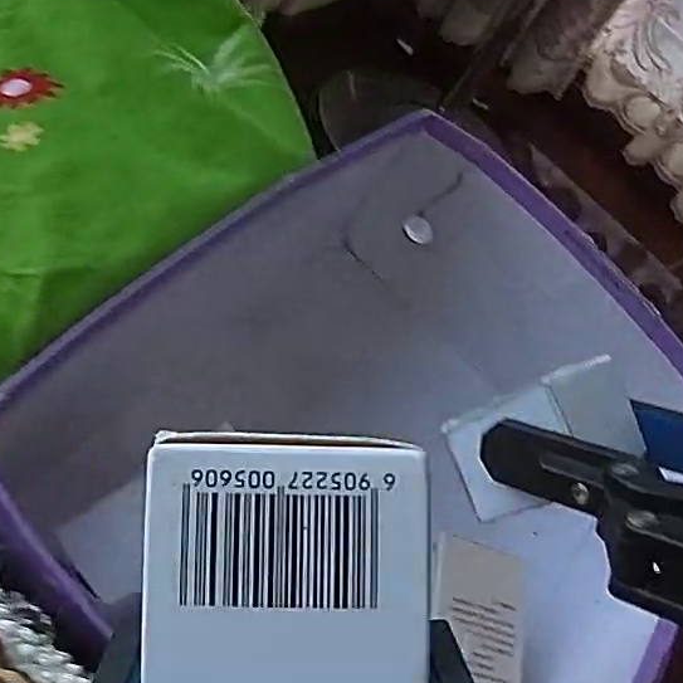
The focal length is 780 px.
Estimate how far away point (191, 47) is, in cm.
35.2
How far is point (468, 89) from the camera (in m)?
1.264
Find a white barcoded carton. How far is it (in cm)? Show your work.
Position in the image: (287, 662)
Endpoints: (140, 672), (428, 681)
Span in the image = √((428 − 140)² + (681 − 672)²) = 288 px
True span ≈ 3.9 cm
Distance = focal length × true span / span in the image = 780 × 3.9 / 288 = 10.6 cm
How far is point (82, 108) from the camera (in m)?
0.304
